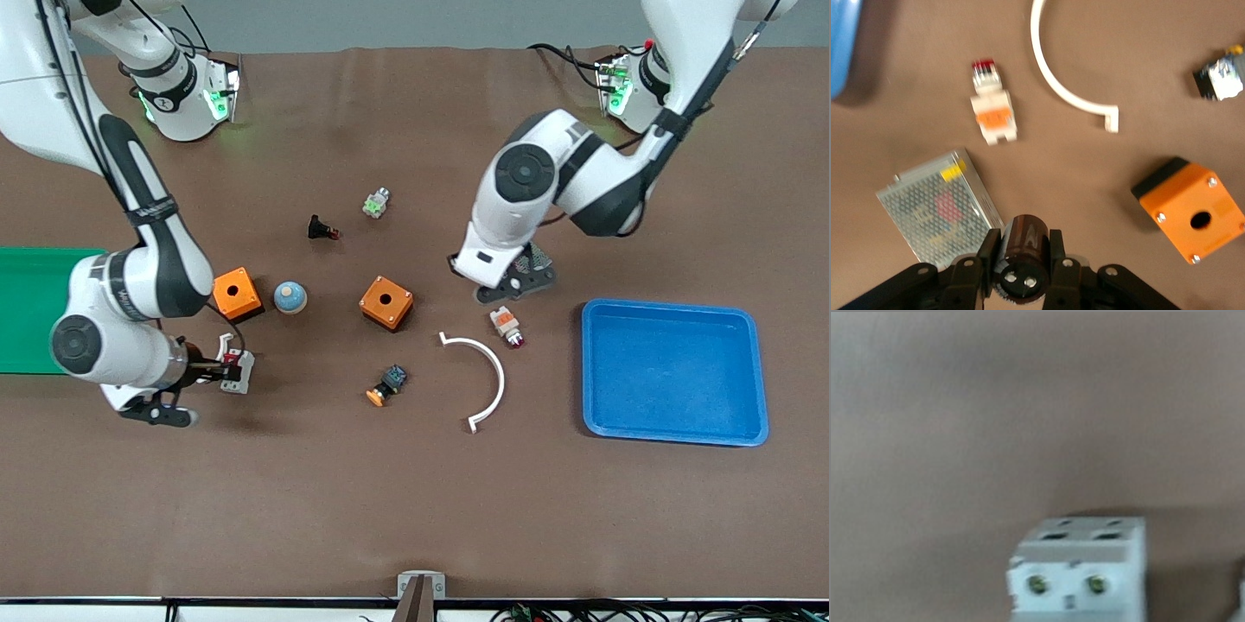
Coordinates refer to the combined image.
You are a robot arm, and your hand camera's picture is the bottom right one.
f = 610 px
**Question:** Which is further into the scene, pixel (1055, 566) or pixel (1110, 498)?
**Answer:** pixel (1110, 498)

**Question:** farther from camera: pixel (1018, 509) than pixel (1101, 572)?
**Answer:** yes

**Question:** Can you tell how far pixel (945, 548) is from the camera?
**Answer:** approximately 237mm

